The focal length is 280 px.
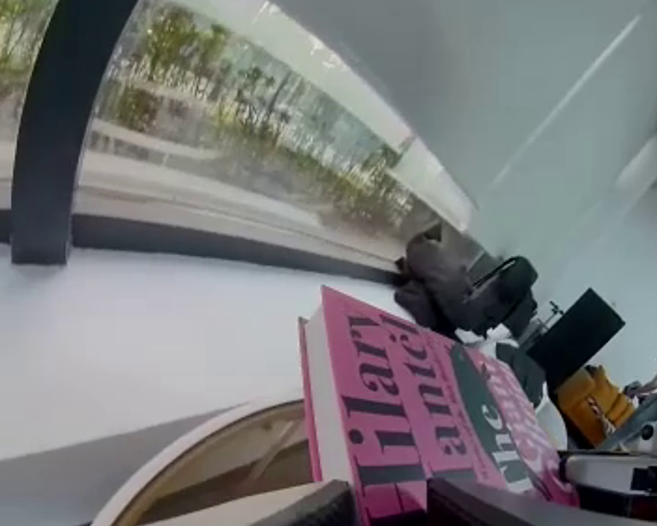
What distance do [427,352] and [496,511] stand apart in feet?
0.31

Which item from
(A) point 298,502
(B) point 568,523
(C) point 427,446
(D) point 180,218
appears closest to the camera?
(B) point 568,523

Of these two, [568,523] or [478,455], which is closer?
[568,523]

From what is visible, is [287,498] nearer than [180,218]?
Yes

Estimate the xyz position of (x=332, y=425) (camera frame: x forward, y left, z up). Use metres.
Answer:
(0.098, 0.000, -0.062)

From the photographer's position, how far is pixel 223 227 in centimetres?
47.1

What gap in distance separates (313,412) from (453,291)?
779mm

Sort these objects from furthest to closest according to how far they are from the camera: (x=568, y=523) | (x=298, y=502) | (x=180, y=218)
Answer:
(x=180, y=218) → (x=298, y=502) → (x=568, y=523)

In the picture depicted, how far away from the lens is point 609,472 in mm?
113

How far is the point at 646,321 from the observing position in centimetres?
174.8

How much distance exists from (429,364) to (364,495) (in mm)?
77

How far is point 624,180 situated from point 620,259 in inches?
39.36

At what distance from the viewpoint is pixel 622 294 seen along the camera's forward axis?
1.95 m

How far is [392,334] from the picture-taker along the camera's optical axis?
0.14 meters

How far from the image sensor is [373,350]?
0.412 feet

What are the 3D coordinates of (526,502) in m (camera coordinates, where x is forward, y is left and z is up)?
(0.049, -0.056, -0.067)

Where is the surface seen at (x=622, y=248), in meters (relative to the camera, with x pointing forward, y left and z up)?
(2.011, -2.907, 0.379)

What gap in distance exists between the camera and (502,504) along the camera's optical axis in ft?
0.17

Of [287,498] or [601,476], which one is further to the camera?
[601,476]

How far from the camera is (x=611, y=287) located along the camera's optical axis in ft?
6.66

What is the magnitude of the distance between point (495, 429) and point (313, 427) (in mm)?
103

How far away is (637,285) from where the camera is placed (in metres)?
1.87

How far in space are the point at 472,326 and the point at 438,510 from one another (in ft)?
2.82
